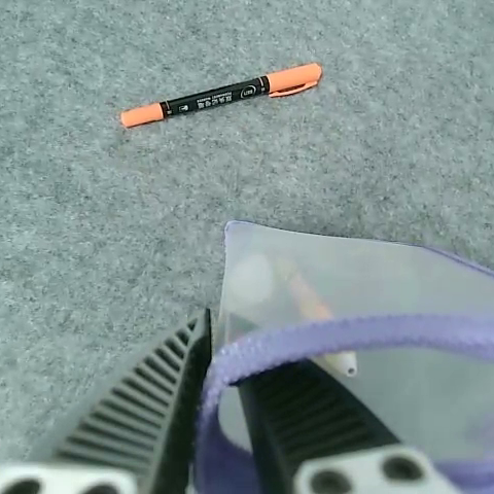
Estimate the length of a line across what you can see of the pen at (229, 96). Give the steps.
Real size ≈ 14.1 cm
Edges: (123, 123), (321, 73)
Size in the image = sqrt((321 - 123)^2 + (123 - 73)^2) = 204 px
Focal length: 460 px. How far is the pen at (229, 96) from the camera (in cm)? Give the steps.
Distance from the camera = focal length * real size / size in the image = 460 * 14.1 / 204 = 31.8 cm
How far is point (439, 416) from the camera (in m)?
0.271
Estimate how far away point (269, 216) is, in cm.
30.5
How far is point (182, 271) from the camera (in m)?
0.286
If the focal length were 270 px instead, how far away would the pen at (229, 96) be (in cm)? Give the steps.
Distance from the camera = focal length * real size / size in the image = 270 * 14.1 / 204 = 18.7 cm
